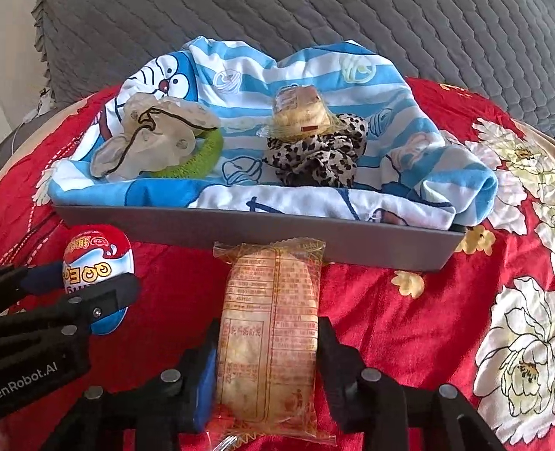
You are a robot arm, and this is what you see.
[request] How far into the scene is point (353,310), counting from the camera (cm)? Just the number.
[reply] 13.0
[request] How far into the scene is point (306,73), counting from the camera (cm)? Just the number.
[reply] 25.1
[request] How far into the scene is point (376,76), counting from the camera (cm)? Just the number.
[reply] 23.4
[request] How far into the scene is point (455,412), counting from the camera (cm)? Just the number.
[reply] 4.7
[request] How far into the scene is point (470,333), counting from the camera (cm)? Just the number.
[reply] 10.8
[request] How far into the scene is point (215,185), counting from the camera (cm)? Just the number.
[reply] 15.1
